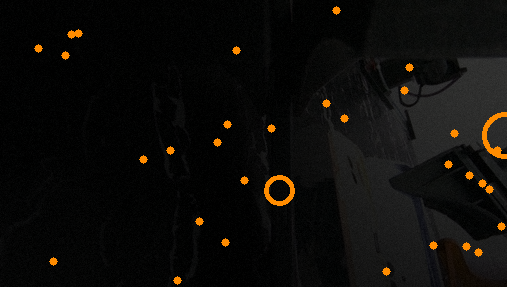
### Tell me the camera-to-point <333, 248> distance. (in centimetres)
21.1

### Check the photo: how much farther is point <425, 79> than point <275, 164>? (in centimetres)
45.9

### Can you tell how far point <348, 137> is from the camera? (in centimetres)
34.0

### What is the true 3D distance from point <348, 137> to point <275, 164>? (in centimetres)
25.3

